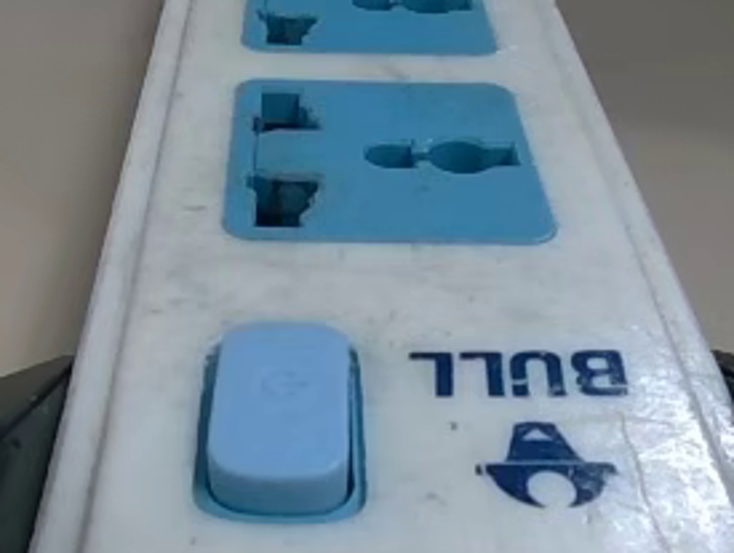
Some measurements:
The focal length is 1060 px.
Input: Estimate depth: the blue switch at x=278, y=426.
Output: approx. 0.080 metres
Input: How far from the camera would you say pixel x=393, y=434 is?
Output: approx. 0.084 metres
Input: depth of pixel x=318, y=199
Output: approx. 0.109 metres
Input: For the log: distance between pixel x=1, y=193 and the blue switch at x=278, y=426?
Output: approx. 0.105 metres
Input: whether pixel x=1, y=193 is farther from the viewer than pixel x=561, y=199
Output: yes
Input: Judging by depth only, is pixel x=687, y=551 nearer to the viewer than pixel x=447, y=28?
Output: yes
